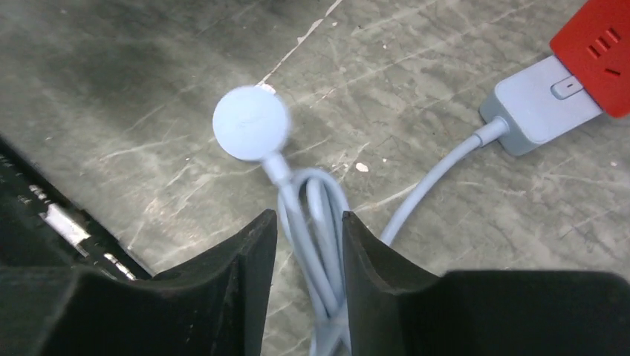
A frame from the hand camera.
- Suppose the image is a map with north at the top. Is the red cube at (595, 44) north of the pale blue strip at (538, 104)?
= yes
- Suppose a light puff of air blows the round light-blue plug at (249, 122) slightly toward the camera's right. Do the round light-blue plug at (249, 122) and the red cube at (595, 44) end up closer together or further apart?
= closer together
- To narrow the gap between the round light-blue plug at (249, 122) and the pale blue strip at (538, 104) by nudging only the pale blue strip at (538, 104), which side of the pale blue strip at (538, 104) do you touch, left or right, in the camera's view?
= right
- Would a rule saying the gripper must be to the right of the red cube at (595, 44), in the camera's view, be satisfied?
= no
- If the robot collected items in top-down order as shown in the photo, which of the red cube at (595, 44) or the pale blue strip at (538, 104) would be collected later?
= the pale blue strip
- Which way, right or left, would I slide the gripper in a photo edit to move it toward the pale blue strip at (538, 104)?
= right
